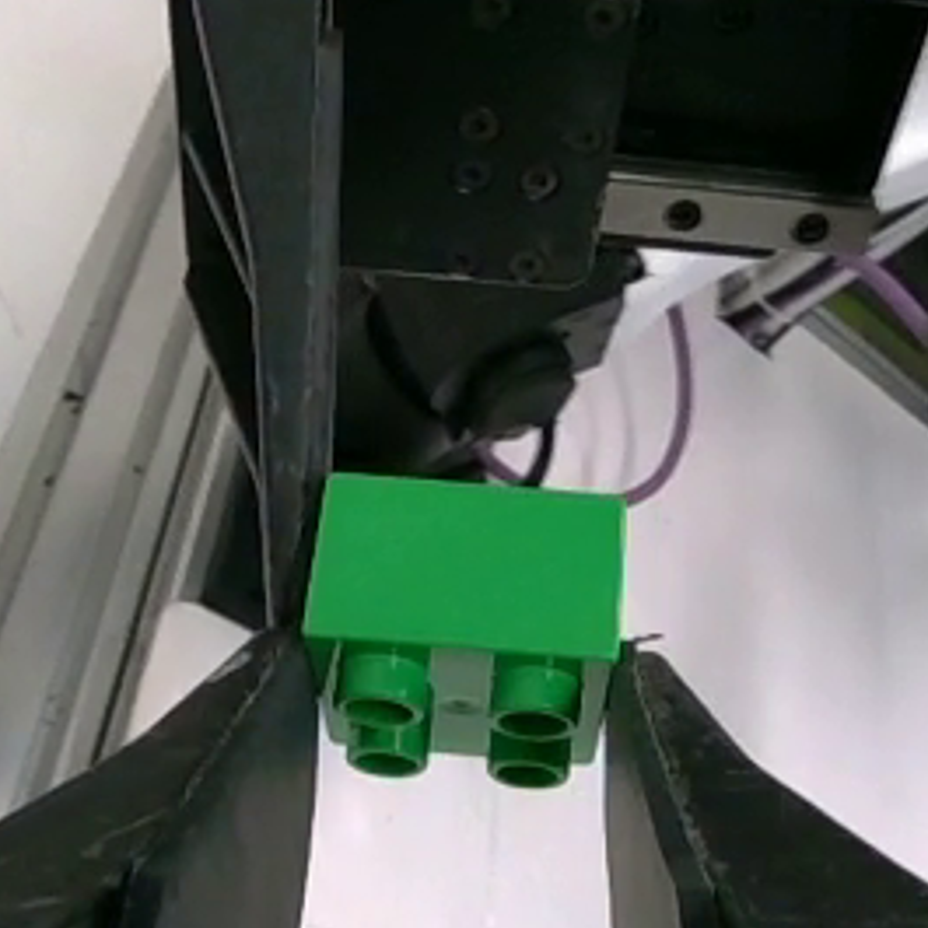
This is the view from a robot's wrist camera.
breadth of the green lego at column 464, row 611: 3.2 centimeters
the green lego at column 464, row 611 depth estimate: 13.9 centimeters
